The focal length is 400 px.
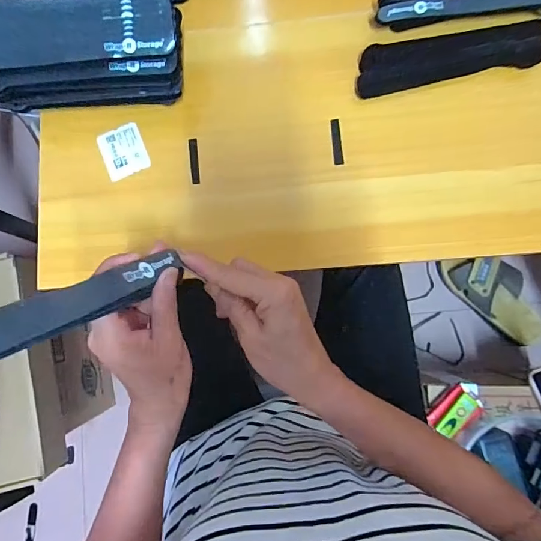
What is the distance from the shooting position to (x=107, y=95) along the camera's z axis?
0.419 metres

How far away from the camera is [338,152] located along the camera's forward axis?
0.450m

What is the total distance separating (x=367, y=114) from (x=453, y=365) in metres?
0.663

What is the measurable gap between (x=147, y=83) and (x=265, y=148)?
5.70 inches

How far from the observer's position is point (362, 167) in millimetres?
447

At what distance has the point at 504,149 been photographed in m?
0.455

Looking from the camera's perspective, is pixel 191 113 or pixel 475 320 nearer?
pixel 191 113

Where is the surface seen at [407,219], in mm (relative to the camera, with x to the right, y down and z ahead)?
(146, -57, 447)

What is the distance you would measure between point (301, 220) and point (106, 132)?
0.815 ft

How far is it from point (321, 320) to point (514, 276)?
53.1 cm

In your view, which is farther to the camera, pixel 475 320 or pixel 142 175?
pixel 475 320

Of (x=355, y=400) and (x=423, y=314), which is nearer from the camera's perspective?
(x=355, y=400)

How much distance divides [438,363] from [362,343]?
42.8cm

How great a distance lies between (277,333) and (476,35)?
41.9cm

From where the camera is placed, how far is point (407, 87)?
18.26 inches

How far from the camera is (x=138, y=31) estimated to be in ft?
1.195

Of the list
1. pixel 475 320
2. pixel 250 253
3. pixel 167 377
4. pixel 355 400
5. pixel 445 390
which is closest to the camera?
pixel 167 377

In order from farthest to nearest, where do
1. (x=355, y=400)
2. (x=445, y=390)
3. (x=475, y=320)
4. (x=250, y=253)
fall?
(x=475, y=320) > (x=445, y=390) > (x=250, y=253) > (x=355, y=400)

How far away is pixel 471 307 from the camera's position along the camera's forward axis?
91.4 centimetres

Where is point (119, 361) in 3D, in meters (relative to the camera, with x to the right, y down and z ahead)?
(-0.100, 0.060, 0.257)

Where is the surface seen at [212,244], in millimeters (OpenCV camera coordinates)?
(-65, -30, 436)

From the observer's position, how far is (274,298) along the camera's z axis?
283 mm

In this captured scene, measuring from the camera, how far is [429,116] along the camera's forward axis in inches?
18.01
